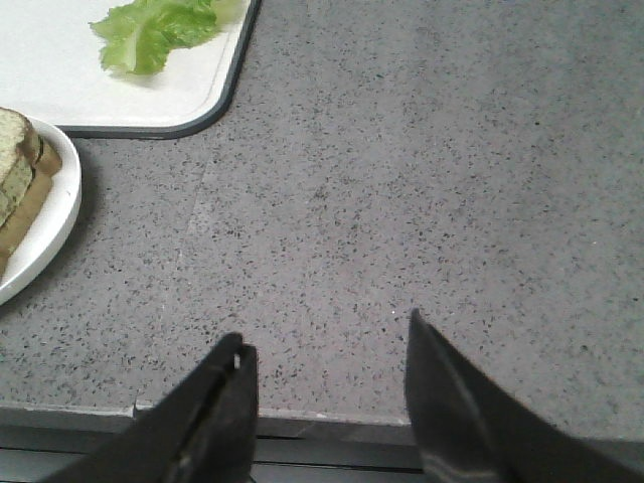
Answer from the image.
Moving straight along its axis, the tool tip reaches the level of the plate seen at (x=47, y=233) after 19.6 cm.
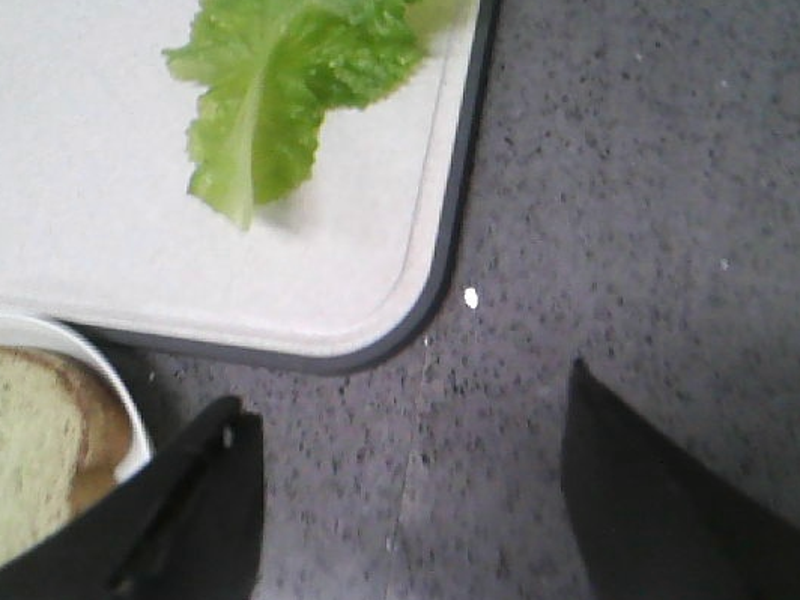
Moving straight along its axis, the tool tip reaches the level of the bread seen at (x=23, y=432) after 12.1 cm.
